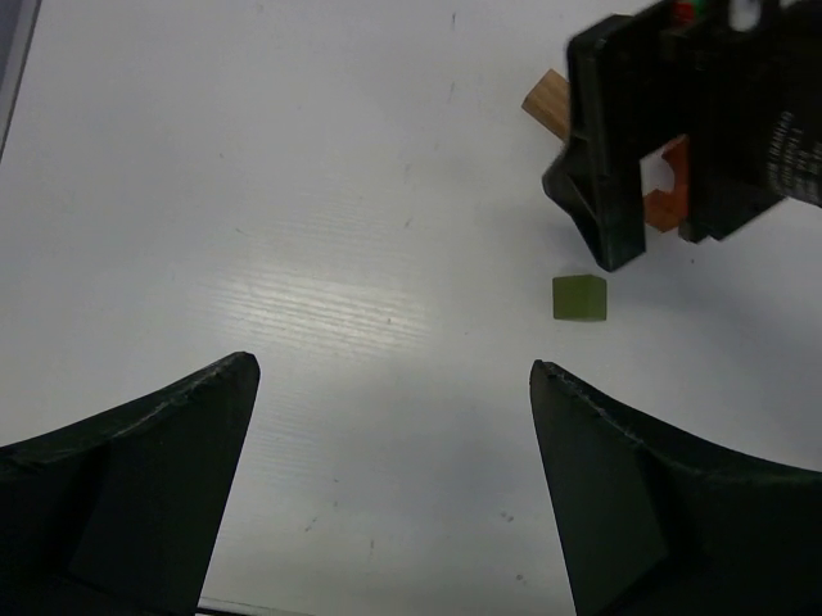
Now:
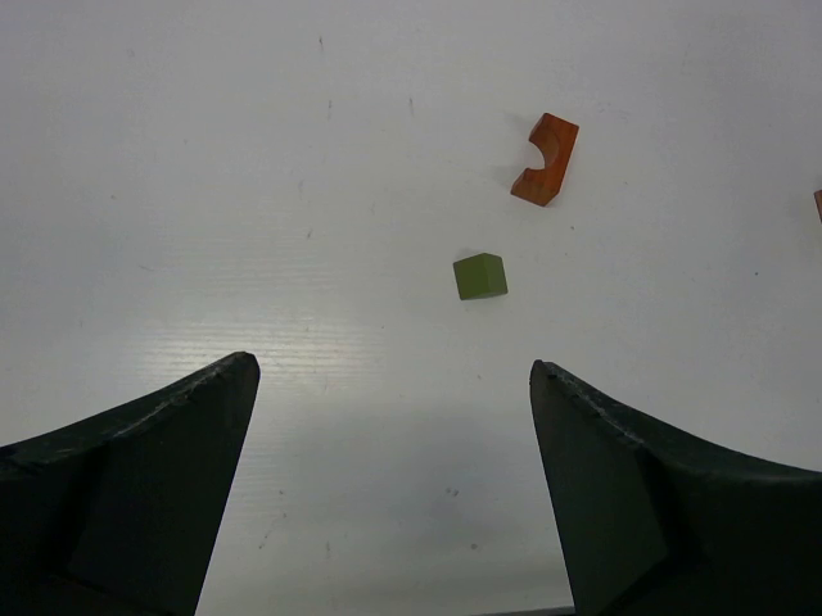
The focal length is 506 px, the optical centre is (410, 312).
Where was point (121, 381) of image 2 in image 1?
[201, 340]
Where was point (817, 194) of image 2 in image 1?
out of view
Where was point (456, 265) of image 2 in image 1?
[556, 280]
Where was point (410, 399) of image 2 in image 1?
[481, 413]
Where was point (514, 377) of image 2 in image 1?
hidden
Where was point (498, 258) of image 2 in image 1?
[604, 282]
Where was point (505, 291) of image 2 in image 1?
[602, 319]
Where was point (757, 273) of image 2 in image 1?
out of view
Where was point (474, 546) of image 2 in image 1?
[520, 576]
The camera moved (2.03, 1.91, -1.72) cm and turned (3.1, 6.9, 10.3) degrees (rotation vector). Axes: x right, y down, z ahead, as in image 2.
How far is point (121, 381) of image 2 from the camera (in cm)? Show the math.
Same point in image 1: (201, 340)
Lens distortion: small
Corrected for the turn = (201, 340) rotated by (-3.1, -6.9, -10.3) degrees = (136, 415)
Parallax in y = 415 − 381 = 34 px
Pixels from centre = 415 − 312 = 103 px
Depth = (focal length × move down − pixels from centre × move ahead) / parallax = (506 × 1.91 − 103 × (-1.72)) / 34 = (966.46 − (-177.16)) / 34 = 1143.62 / 34 = 33.6 cm
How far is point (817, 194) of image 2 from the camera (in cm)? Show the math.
Same point in image 1: out of view, so can't triangulate
Estimated depth ≈ 43.7 cm
